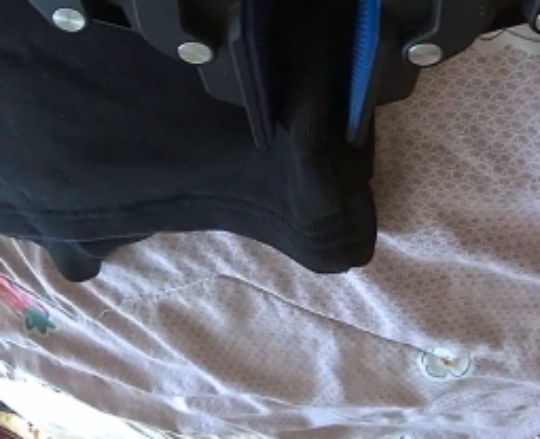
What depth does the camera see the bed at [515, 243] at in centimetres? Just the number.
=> 15.0
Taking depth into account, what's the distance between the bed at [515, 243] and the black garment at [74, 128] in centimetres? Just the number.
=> 17.5
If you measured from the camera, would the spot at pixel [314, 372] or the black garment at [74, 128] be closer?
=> black garment at [74, 128]
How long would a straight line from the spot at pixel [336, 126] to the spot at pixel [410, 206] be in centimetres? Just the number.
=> 5.2
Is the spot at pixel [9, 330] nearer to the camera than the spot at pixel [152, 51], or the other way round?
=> spot at pixel [152, 51]
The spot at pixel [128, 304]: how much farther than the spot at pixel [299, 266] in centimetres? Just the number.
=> 4.6
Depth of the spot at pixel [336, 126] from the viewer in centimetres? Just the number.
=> 11.5
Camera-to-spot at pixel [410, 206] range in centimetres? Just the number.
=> 14.9
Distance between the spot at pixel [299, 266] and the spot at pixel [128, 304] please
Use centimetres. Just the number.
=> 11.2
